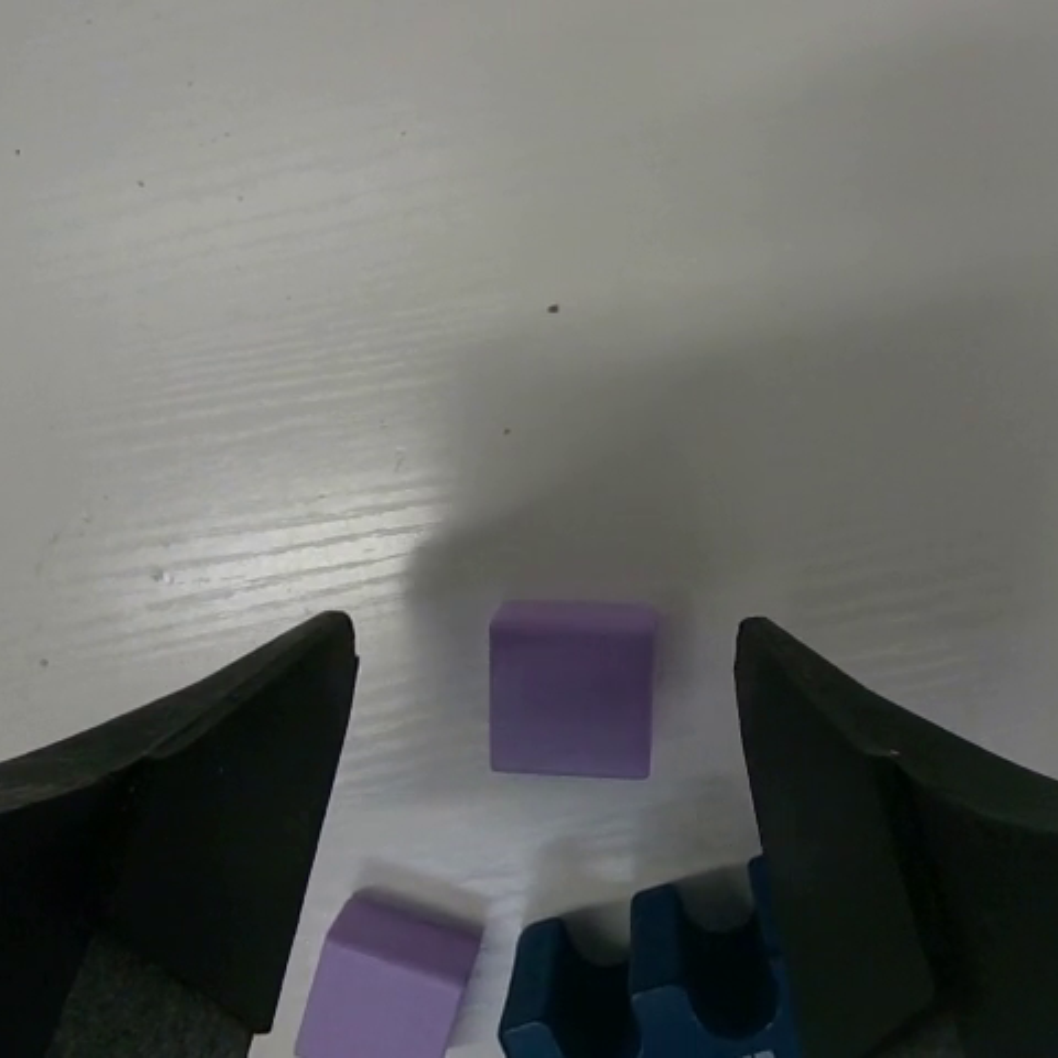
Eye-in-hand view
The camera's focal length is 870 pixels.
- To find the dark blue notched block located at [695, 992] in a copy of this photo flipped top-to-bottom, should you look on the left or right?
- right
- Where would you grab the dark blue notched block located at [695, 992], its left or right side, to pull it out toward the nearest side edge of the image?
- right
